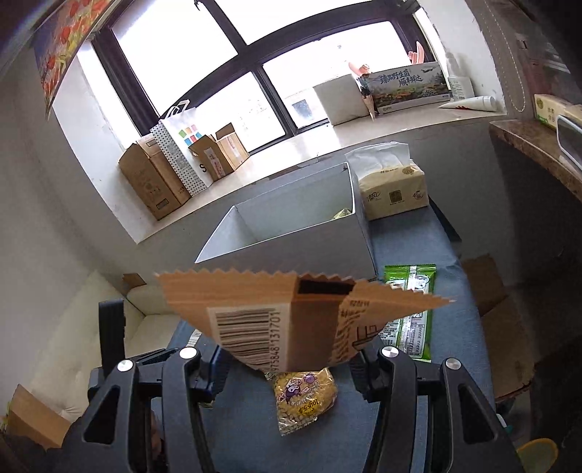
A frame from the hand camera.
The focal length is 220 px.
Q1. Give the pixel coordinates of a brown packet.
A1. (291, 320)

